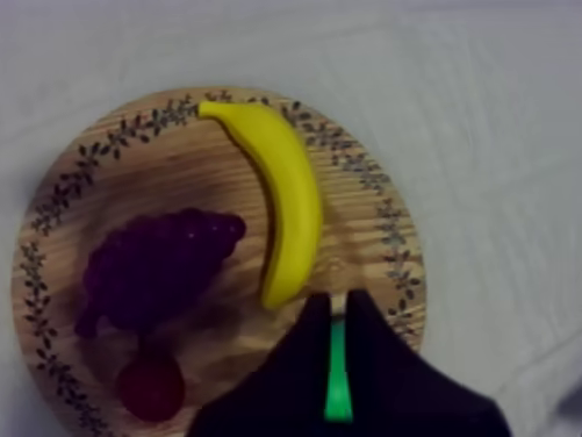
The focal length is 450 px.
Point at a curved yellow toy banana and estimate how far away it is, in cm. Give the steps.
Position in the image: (257, 127)
Edges: (243, 104), (303, 284)
Apparent span = sqrt((303 - 243)^2 + (284 - 104)^2) = 190 px
Real span ≈ 13.9 cm
Depth = focal length * real span / apparent span = 450 * 13.9 / 190 = 32.9 cm
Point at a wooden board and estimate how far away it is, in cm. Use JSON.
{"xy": [155, 163], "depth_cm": 31.3}
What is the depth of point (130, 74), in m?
0.321
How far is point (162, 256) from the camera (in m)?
0.273
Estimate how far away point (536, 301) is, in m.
0.399
